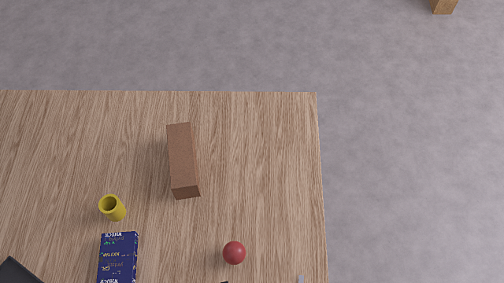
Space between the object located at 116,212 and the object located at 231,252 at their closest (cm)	19.3 centimeters
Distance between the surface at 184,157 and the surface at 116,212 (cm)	15.0 centimeters
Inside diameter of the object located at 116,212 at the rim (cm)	2.7 centimeters
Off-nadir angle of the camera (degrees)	29°
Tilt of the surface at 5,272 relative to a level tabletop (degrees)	1°
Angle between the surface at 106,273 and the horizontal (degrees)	0°
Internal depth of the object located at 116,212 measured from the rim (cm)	4.4 centimeters
